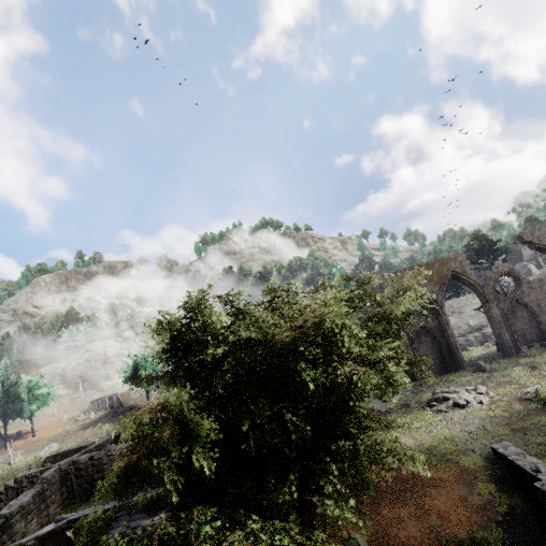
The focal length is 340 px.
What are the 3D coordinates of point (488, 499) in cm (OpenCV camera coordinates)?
(821, 874, 1316)

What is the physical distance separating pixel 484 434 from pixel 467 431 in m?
0.88

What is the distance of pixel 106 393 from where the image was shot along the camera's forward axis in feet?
217

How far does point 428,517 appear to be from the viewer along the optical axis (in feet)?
42.4

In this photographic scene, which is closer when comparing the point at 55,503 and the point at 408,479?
the point at 408,479

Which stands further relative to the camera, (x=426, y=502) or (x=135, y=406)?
(x=135, y=406)

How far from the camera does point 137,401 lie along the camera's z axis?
54009 millimetres

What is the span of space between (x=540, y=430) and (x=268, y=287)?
1500 centimetres

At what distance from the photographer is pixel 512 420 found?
18.6 meters

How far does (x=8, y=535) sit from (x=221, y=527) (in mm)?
14631

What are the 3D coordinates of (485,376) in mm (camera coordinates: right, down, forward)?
(15582, 7815, 25884)

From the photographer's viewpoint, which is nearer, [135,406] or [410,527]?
[410,527]

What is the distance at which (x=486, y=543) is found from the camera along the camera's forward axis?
36.2 feet

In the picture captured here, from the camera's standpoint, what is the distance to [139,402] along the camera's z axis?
54.0 meters

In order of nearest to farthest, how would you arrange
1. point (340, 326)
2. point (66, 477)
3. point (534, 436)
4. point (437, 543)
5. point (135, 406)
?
point (340, 326) < point (437, 543) < point (534, 436) < point (66, 477) < point (135, 406)

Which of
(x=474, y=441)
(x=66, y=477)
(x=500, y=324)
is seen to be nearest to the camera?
(x=474, y=441)

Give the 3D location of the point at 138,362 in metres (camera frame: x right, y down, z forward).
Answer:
(-20.33, 13.65, 49.74)

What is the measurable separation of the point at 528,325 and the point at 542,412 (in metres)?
13.7

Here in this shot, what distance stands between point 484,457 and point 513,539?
5.17m

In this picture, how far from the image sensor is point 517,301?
1199 inches

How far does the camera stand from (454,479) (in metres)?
14.8

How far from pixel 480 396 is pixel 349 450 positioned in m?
18.4

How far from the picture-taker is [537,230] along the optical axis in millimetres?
31864
